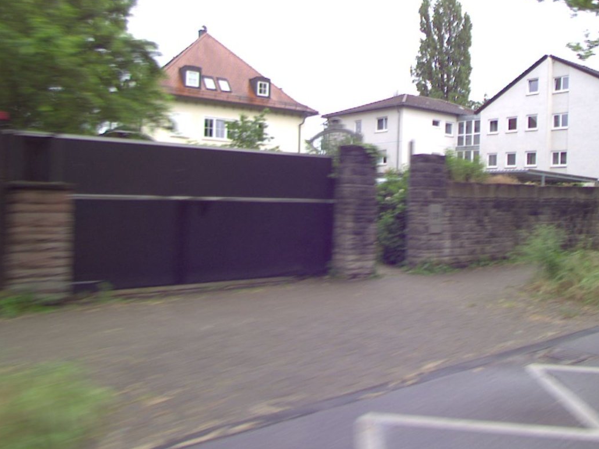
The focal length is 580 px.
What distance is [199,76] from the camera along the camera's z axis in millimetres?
41008

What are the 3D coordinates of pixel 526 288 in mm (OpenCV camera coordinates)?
(3626, 992, 8949)

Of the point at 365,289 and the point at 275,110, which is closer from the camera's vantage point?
the point at 365,289

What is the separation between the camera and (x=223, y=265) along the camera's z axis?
9079 millimetres

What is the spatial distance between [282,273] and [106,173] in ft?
10.3

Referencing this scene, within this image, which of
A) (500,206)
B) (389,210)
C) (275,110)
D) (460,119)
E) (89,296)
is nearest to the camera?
(89,296)

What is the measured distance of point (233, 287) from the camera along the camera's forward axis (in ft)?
29.8

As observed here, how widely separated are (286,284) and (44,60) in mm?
4571

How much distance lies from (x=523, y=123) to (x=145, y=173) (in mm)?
41401

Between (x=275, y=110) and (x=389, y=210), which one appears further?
(x=275, y=110)

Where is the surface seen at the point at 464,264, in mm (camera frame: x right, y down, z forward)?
(3359, 791, 11499)

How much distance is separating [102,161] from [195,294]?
7.04ft

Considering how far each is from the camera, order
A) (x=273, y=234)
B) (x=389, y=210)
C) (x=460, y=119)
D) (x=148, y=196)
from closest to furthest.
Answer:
(x=148, y=196)
(x=273, y=234)
(x=389, y=210)
(x=460, y=119)

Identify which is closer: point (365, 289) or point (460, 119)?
point (365, 289)

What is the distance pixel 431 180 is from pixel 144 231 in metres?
5.36

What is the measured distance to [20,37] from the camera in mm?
7440

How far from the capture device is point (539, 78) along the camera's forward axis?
1691 inches

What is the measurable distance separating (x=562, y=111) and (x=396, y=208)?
115 feet

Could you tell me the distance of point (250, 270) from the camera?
9.33 m

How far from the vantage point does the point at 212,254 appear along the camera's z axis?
353 inches

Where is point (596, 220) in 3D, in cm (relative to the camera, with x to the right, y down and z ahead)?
(776, -8, 1434)

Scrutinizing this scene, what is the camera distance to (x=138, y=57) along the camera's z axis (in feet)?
35.4

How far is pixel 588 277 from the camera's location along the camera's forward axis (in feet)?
27.9
